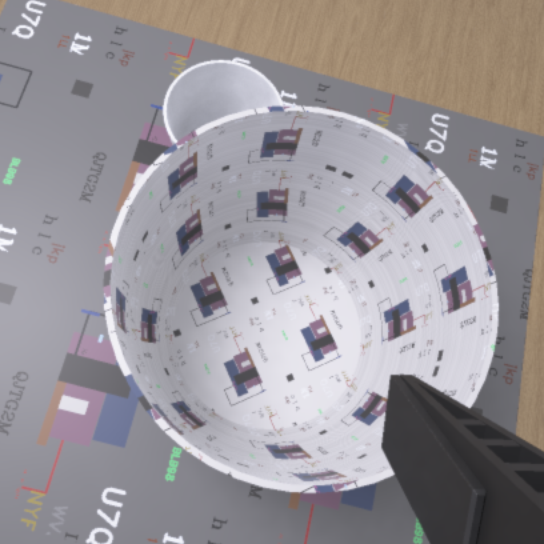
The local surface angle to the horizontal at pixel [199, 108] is 79 deg.
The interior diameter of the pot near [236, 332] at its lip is 0.24 m.
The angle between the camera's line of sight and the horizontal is 71 deg.
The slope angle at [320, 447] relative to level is 74 deg.
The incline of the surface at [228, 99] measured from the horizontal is 79 deg.
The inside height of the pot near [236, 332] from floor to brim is 0.17 m.
